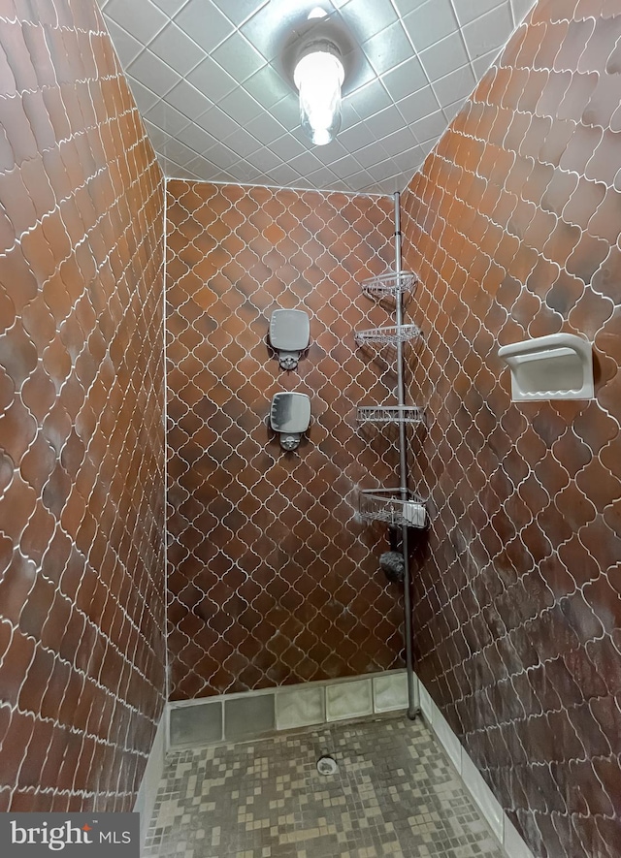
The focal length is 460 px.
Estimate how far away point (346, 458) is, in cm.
203.3
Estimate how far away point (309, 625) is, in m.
1.991
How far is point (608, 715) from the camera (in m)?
1.082
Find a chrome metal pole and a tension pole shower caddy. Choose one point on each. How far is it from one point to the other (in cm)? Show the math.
Chrome metal pole: at (402, 487), depth: about 203.8 cm
Tension pole shower caddy: at (398, 414), depth: about 205.3 cm
Gap across the image: about 32.6 cm
Depth gap = 205.3 - 203.8 = 1.5 cm
Distance = sqrt(gap across the image^2 + depth gap^2) = sqrt(32.6^2 + 1.5^2) = 32.6 cm
